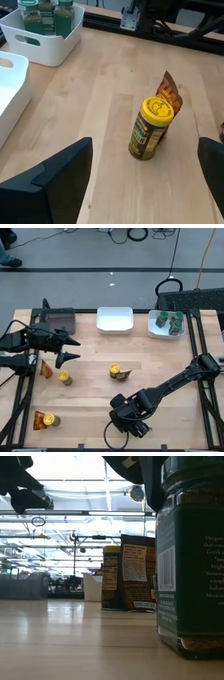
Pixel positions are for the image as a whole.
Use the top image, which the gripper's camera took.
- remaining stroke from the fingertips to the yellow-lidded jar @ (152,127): 168mm
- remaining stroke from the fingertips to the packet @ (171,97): 214mm
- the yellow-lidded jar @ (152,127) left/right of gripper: Right
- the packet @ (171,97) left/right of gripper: Right
